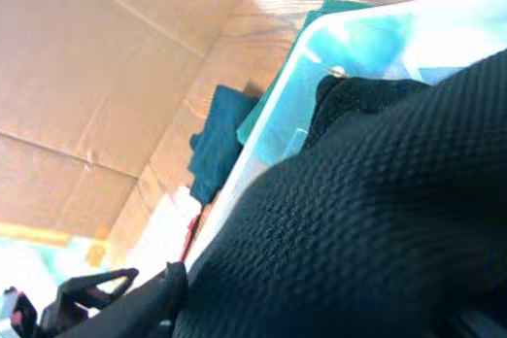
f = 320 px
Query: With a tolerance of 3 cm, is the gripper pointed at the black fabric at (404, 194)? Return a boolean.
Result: false
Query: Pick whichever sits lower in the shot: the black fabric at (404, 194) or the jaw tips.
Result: the jaw tips
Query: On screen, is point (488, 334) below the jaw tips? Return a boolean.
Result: true
